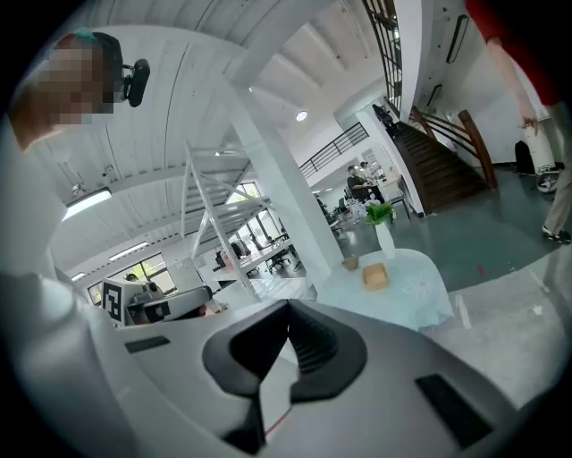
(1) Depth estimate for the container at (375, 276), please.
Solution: approximately 57.0 cm
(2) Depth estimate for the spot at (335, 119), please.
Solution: approximately 414.6 cm
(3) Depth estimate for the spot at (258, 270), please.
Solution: approximately 396.2 cm
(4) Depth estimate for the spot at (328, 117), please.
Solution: approximately 425.9 cm
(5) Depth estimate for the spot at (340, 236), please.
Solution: approximately 326.7 cm
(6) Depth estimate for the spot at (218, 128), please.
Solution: approximately 149.1 cm
